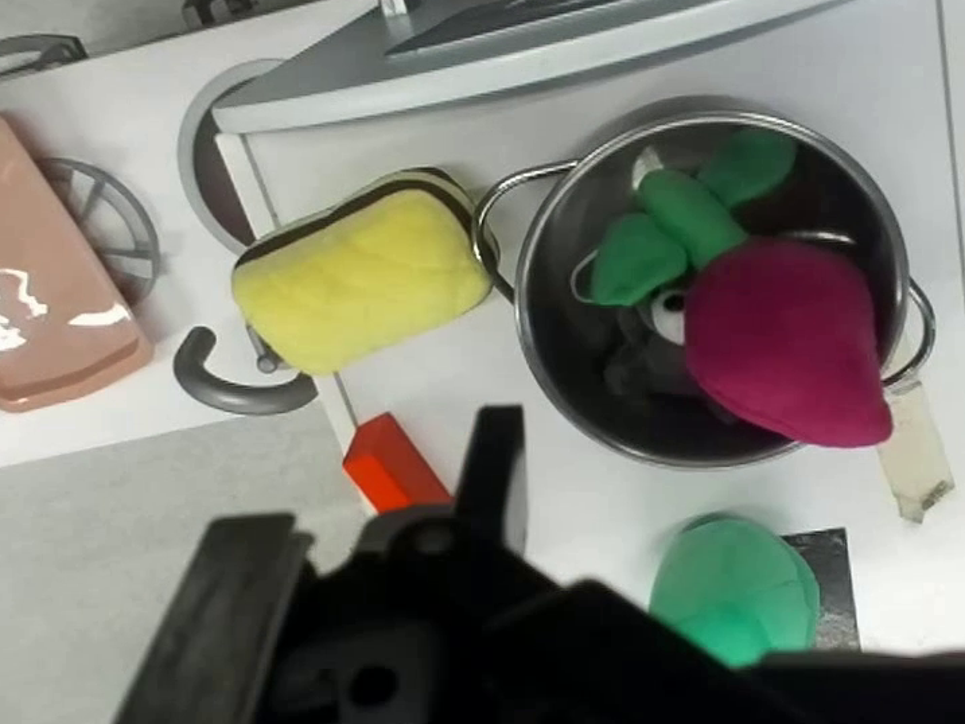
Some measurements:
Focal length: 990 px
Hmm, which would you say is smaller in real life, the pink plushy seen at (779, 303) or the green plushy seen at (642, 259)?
the green plushy
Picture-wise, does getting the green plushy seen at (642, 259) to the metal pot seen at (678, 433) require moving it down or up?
down
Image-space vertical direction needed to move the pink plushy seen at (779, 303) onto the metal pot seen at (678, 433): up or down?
down
